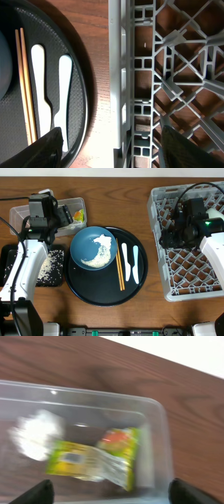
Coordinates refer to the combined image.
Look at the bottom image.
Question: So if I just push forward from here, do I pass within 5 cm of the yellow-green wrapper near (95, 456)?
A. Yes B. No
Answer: B.

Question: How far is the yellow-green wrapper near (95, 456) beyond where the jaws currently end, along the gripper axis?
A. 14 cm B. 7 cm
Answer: A.

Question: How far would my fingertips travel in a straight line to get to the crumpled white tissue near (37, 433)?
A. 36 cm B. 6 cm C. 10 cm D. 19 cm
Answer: D.

